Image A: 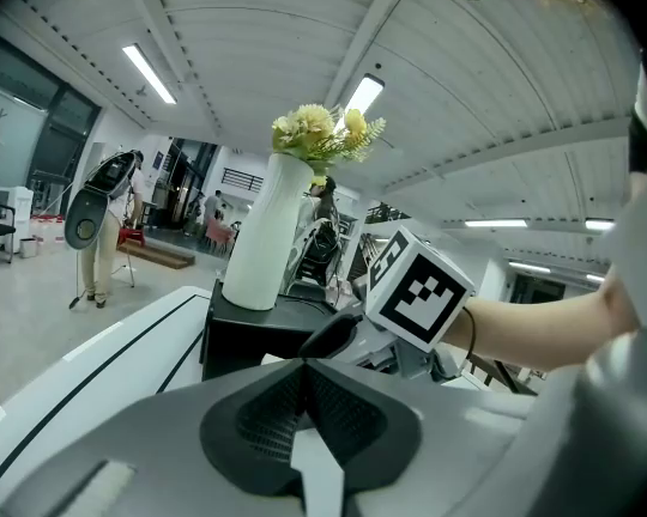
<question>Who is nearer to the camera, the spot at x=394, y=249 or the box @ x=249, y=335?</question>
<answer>The spot at x=394, y=249, by the look of it.</answer>
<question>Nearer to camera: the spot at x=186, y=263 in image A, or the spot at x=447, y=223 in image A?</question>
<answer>The nearer one is the spot at x=186, y=263 in image A.</answer>
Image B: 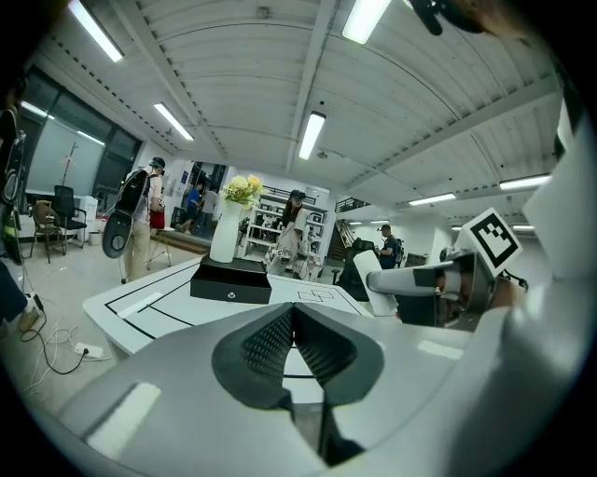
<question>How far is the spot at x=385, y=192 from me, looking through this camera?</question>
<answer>I'd say 12.3 feet.</answer>
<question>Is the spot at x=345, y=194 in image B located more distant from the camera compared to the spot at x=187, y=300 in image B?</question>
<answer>Yes</answer>
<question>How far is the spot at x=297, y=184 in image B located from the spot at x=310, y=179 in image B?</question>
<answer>About 1.8 feet apart.</answer>
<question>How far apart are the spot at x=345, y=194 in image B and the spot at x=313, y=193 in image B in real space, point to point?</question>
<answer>Close to 3.3 feet.</answer>
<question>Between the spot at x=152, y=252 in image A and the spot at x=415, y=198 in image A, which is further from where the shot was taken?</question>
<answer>I'd go with the spot at x=415, y=198 in image A.</answer>
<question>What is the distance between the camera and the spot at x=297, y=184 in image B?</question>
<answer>Estimated at 14.3 feet.</answer>
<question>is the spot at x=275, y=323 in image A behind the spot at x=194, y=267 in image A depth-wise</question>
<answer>No</answer>
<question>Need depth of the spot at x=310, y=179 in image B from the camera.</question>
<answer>13.1 feet, roughly.</answer>
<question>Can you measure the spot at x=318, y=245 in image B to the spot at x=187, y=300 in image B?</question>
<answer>I'd say 12.5 feet.</answer>
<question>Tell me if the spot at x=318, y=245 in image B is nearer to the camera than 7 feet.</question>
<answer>No</answer>
